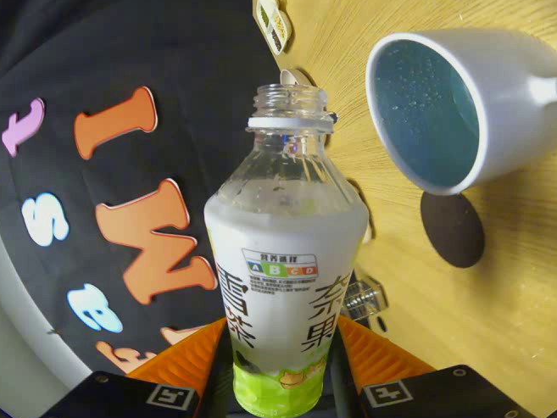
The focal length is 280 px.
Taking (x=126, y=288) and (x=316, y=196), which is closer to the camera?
(x=316, y=196)

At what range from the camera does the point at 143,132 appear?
0.64 meters

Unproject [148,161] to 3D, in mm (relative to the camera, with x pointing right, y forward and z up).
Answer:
(-335, 652, 139)

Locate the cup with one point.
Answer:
(467, 112)

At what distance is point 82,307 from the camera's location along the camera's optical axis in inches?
28.63

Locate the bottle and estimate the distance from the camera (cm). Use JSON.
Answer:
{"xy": [282, 286], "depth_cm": 8.5}

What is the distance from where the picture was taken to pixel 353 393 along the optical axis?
0.235ft

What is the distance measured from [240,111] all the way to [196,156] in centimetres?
16.7

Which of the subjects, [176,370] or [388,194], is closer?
[176,370]

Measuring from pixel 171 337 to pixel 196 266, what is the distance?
307 mm

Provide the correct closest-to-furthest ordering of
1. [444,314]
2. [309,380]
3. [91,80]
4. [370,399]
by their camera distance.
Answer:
[370,399]
[309,380]
[444,314]
[91,80]

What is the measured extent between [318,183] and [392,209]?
32.7 centimetres

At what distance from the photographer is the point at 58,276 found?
0.71 metres

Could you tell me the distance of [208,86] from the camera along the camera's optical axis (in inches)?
24.85

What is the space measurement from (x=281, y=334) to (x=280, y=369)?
0.101ft

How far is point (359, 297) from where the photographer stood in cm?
51.9

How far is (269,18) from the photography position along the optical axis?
43.5cm

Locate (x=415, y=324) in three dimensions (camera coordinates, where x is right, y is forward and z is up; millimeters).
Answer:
(255, 432, -249)

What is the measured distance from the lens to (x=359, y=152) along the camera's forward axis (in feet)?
1.35
